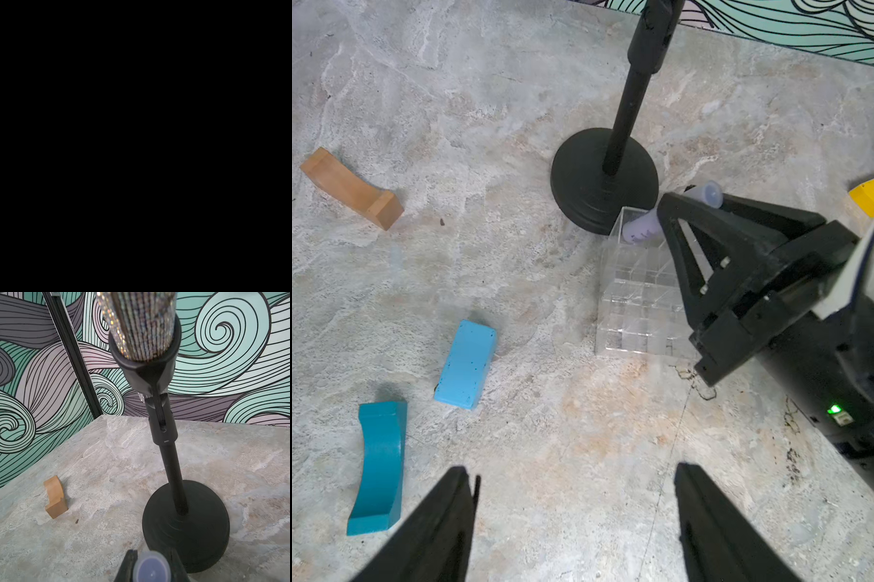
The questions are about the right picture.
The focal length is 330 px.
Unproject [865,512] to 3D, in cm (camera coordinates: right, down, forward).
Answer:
(24.8, 18.2, 29.0)

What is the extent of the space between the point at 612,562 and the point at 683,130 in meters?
0.406

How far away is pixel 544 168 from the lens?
337 mm

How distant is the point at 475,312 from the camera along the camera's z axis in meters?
0.279

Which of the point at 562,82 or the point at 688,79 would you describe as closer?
the point at 562,82

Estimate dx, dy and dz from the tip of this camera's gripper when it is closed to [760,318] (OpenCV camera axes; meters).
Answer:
(0.080, -0.040, 0.051)

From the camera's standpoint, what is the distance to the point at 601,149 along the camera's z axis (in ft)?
1.086

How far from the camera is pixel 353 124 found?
31.2cm

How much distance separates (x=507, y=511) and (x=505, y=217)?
0.760 ft

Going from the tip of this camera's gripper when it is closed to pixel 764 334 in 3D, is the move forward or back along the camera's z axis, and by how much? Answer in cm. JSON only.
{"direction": "forward", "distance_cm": 5.0}

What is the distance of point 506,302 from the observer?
28.7cm

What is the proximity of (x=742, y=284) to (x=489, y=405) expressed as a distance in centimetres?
20.3

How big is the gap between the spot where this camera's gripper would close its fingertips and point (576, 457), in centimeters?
18.0

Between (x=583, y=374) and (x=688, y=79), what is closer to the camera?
(x=583, y=374)

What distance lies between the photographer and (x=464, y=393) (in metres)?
0.232

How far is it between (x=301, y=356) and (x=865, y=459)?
35.4cm

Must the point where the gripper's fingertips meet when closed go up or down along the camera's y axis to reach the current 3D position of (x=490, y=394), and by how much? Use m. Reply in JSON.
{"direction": "down", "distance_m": 0.027}

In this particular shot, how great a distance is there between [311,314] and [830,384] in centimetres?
34.4

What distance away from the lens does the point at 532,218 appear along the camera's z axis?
0.317m

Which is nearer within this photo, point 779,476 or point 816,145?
point 779,476

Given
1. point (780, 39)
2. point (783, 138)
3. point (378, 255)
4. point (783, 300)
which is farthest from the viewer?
point (780, 39)

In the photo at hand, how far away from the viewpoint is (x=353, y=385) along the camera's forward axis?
9.66 inches

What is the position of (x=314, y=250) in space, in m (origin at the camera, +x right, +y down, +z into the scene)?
(-0.228, -0.032, 0.270)

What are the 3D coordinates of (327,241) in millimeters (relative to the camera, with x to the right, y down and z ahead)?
(-219, -39, 274)

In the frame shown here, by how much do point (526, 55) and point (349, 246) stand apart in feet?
0.913

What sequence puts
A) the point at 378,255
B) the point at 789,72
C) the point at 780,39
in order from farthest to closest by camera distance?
the point at 780,39
the point at 789,72
the point at 378,255

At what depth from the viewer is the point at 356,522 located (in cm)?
20.0
